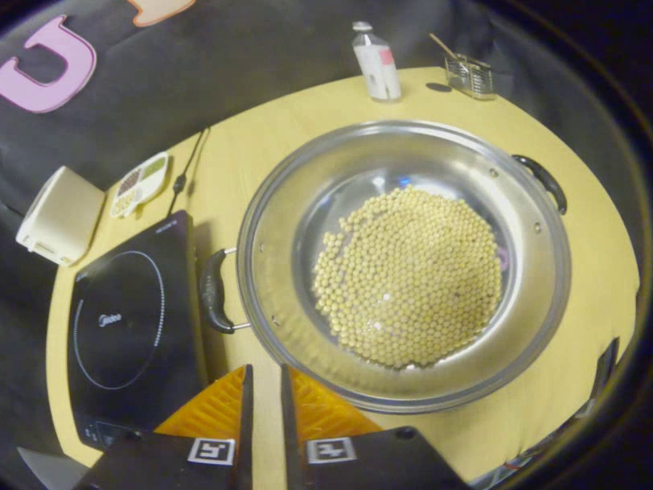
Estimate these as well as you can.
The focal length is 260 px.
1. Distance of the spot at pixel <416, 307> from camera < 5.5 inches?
no
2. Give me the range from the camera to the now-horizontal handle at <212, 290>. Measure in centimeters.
approximately 25.7 centimeters
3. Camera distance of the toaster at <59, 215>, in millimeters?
approximately 317 millimeters
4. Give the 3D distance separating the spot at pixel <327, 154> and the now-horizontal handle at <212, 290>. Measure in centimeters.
approximately 21.1 centimeters
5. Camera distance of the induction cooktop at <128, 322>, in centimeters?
approximately 21.5 centimeters
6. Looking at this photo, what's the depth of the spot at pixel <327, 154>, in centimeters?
approximately 26.4 centimeters
